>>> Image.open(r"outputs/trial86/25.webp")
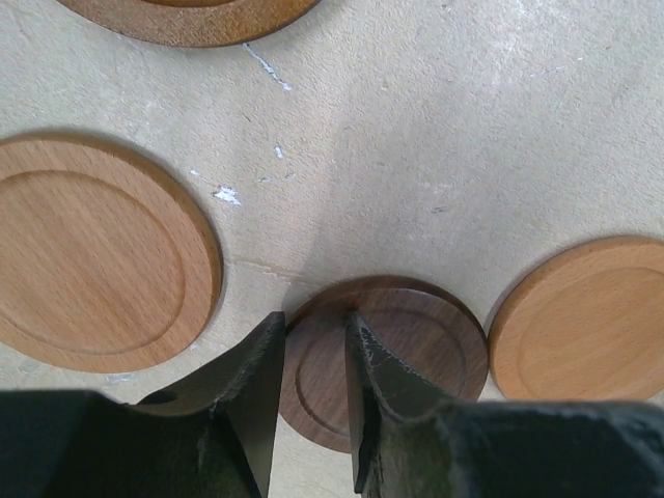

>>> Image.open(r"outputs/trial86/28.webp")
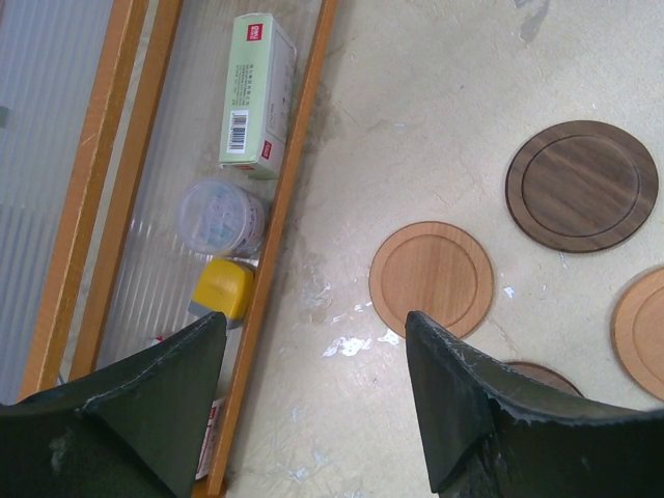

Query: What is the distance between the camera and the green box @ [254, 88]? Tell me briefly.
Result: Roughly 0.297 metres.
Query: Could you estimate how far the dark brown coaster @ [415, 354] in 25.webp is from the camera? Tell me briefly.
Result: Roughly 0.161 metres.
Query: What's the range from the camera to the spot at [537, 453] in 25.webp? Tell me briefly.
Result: Maybe 0.030 metres.
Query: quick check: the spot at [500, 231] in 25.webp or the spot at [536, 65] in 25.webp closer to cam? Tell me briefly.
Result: Should be the spot at [536, 65] in 25.webp.
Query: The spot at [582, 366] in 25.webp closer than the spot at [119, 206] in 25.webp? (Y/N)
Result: N
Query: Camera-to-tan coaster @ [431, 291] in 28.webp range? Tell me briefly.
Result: Its depth is about 0.295 metres.
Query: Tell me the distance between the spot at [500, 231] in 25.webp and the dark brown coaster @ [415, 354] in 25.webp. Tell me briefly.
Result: Approximately 0.058 metres.
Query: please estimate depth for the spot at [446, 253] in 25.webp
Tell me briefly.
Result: It's roughly 0.148 metres from the lens.
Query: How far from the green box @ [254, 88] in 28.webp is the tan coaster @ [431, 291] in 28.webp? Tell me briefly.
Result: Around 0.198 metres, point to point.
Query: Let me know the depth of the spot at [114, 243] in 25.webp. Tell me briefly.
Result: Around 0.133 metres.
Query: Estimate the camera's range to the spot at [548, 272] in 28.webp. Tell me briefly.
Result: Around 0.275 metres.
